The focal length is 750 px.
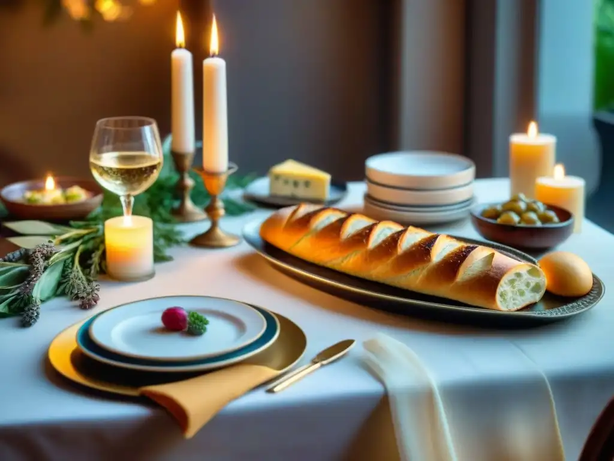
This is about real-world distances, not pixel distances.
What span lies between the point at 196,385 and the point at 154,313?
222mm

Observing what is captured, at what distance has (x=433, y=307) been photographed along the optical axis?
105 cm

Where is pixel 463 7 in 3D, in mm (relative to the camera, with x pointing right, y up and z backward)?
(587, 834, -2805)

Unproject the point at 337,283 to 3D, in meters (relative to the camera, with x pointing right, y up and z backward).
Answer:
(0.05, -0.08, -1.15)

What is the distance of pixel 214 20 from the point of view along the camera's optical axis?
142cm

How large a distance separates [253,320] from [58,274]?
40cm

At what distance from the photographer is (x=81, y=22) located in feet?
10.9

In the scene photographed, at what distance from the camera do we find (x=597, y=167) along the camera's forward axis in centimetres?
264

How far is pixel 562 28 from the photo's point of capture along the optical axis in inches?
98.0

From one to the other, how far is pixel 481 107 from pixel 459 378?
78.3 inches

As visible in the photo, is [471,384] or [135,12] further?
[135,12]

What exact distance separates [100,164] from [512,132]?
174 centimetres

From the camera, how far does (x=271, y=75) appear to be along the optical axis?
309 cm

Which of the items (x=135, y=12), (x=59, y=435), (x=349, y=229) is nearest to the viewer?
(x=59, y=435)

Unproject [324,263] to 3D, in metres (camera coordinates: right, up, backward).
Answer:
(0.03, -0.06, -1.27)

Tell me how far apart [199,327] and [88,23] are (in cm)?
271

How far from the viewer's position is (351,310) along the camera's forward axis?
3.75 feet

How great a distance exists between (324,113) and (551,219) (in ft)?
6.15

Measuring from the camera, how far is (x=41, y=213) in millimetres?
1535

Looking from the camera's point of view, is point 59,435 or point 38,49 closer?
point 59,435

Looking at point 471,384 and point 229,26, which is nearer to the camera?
point 471,384

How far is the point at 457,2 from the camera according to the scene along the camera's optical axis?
9.20 feet

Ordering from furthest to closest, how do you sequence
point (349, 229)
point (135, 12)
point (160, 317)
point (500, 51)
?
point (135, 12), point (500, 51), point (349, 229), point (160, 317)
